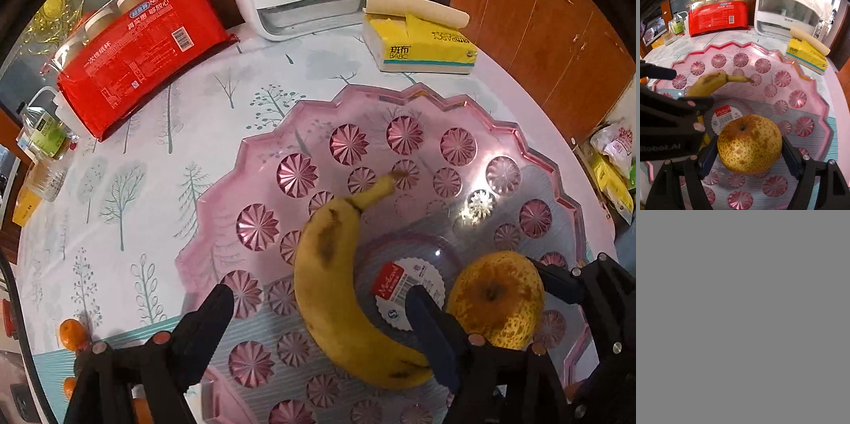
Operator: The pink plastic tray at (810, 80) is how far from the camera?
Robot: 122 mm
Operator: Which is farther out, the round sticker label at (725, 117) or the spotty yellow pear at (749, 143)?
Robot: the round sticker label
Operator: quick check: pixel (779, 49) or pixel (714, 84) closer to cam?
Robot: pixel (714, 84)
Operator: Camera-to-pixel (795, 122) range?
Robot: 126 mm
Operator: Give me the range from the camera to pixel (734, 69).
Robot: 180 mm
